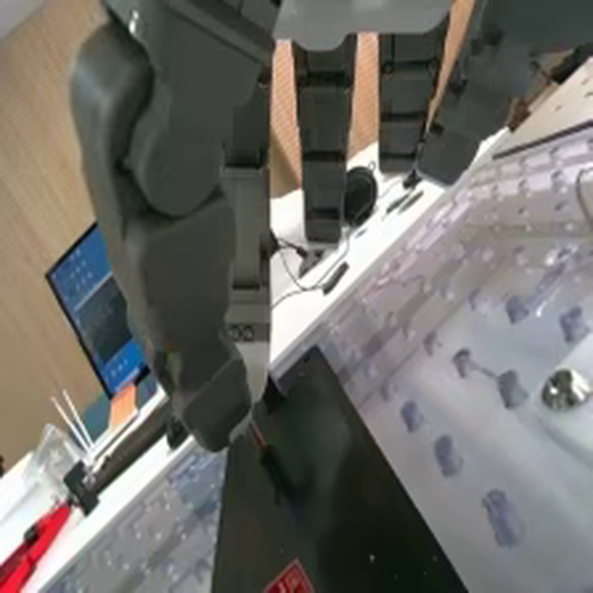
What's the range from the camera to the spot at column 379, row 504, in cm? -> 9.8 centimeters
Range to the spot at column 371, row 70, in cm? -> 245.2 centimeters
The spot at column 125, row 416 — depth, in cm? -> 88.4 centimeters
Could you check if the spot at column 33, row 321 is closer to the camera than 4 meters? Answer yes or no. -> Yes
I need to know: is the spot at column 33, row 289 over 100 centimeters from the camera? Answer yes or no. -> Yes
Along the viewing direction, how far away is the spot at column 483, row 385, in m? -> 0.117 meters
